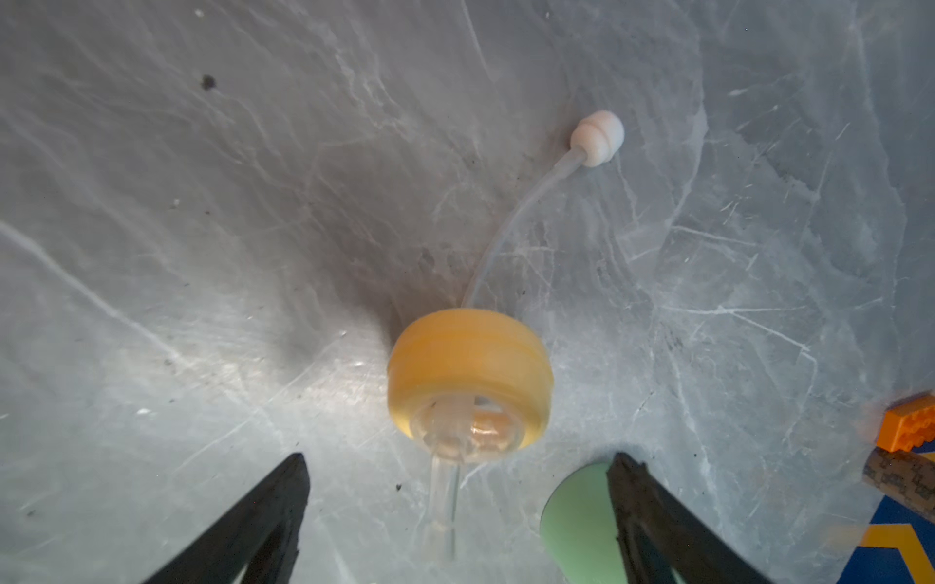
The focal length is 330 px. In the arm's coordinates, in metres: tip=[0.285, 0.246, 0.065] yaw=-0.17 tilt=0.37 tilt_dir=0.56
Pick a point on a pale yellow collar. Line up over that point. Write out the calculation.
Pale yellow collar: at (468, 364)
Going straight down, the gripper lands at: (427, 381)
Offset right in the image ≈ 0.005 m
Offset up in the image ≈ 0.026 m
Image right, in the arm's axes = (cos(yaw), sin(yaw)) = (cos(-0.17), sin(-0.17)) = (0.986, -0.169)
Image up, in the arm's axes = (-sin(yaw), cos(yaw)) = (0.169, 0.986)
Move = offset right × image right + offset up × image up = 0.005 × (0.986, -0.169) + 0.026 × (0.169, 0.986) = (0.009, 0.025) m
Target = tip + move = (0.285, 0.246) + (0.009, 0.025) = (0.294, 0.271) m
Distance to move = √(0.009² + 0.025²) = 0.027 m
Already lined up (within 0.02 m)? 0.027 ≥ 0.02, so no
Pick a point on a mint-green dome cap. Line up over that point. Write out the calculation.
Mint-green dome cap: at (577, 520)
Going straight down, the gripper lands at: (427, 381)
Offset right in the image ≈ 0.076 m
Offset up in the image ≈ -0.078 m
Image right, in the arm's axes = (cos(yaw), sin(yaw)) = (cos(-0.17), sin(-0.17)) = (0.986, -0.169)
Image up, in the arm's axes = (-sin(yaw), cos(yaw)) = (0.169, 0.986)
Move = offset right × image right + offset up × image up = 0.076 × (0.986, -0.169) + (-0.078) × (0.169, 0.986) = (0.062, -0.090) m
Target = tip + move = (0.285, 0.246) + (0.062, -0.090) = (0.347, 0.156) m
Distance to move = √(0.062² + (-0.090)²) = 0.109 m
Already lined up (within 0.02 m)? 0.109 ≥ 0.02, so no
